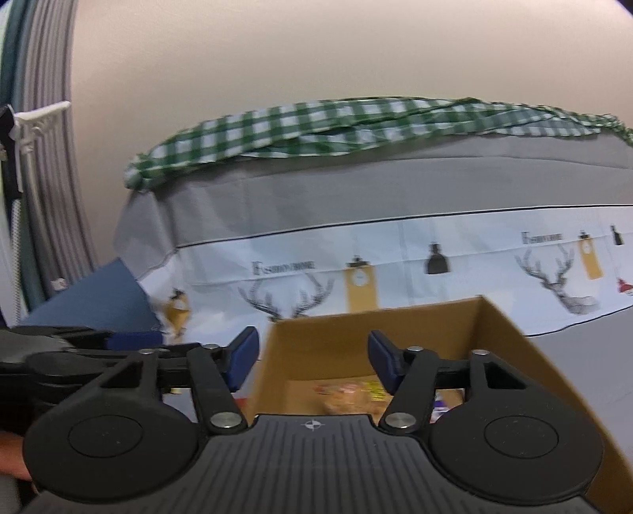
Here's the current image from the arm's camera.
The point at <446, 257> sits 573 millimetres from the camera.
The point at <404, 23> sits 590 millimetres from the camera.
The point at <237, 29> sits 614 millimetres from the camera.
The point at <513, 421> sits 48 millimetres from the camera.
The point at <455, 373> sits 81 millimetres from the camera.
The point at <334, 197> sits 592 millimetres from the camera.
